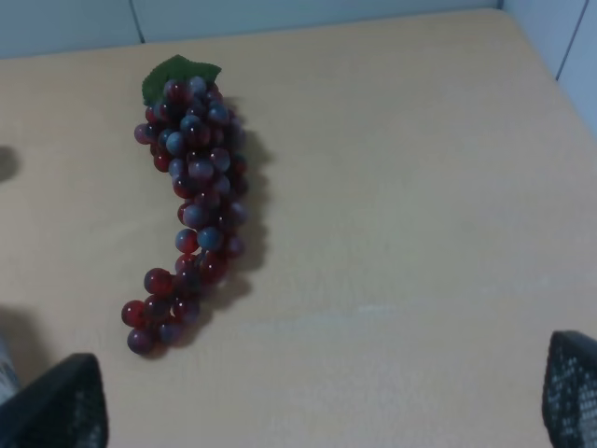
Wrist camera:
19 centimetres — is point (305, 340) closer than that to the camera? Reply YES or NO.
NO

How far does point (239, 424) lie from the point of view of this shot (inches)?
14.0 inches

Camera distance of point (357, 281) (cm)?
42.2 centimetres

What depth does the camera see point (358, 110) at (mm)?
554 millimetres

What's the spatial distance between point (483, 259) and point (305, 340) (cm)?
15.2 centimetres

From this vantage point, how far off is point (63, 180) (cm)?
50.7 centimetres

